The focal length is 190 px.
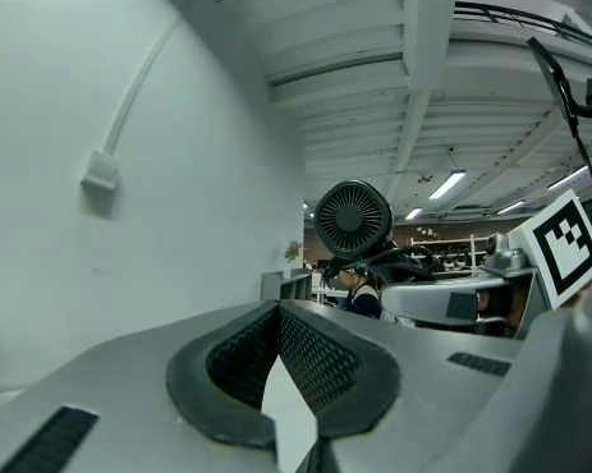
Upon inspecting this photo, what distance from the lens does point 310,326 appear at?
8.9cm

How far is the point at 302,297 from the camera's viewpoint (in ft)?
5.892

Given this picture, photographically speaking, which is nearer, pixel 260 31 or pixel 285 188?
pixel 260 31

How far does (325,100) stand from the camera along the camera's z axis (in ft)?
5.176

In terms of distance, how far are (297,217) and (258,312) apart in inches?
75.93

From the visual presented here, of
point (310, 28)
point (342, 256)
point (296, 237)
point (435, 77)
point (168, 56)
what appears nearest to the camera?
point (342, 256)

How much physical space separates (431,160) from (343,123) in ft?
5.928

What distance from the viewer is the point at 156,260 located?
0.549 metres

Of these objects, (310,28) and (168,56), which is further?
(310,28)

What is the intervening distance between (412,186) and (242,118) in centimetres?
384.8

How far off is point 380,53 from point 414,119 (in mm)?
748

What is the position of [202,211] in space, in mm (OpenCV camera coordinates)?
(-392, -98, 750)

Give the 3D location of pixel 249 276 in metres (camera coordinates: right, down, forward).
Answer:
(-0.269, 0.244, 1.127)

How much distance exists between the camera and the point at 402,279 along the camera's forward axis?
6.64 inches

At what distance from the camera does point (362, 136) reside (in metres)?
2.165

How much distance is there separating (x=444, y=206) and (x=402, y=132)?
3.443 metres

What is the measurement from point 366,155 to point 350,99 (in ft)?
3.930

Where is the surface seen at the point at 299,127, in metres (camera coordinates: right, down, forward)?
(0.063, -1.271, 2.020)

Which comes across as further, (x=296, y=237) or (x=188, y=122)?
(x=296, y=237)

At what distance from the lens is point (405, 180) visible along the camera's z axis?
11.264 feet

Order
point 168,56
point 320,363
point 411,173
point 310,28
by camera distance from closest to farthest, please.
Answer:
point 320,363, point 168,56, point 310,28, point 411,173

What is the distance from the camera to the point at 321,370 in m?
0.080

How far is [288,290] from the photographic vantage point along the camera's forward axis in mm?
1511
